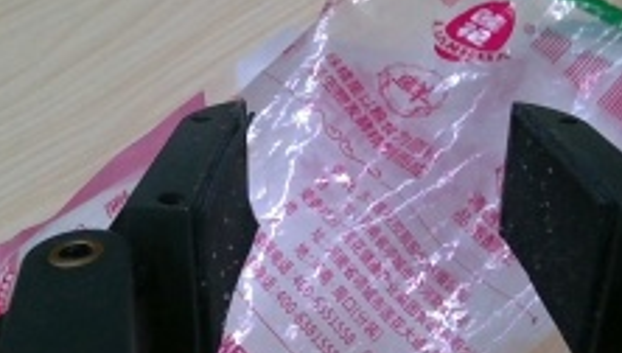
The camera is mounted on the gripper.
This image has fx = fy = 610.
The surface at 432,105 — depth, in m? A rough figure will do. 0.17 m
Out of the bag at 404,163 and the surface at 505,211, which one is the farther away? The bag at 404,163
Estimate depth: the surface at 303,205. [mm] 149 mm
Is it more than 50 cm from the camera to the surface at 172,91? No
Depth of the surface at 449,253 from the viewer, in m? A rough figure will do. 0.15 m
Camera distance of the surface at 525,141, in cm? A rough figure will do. 10 cm
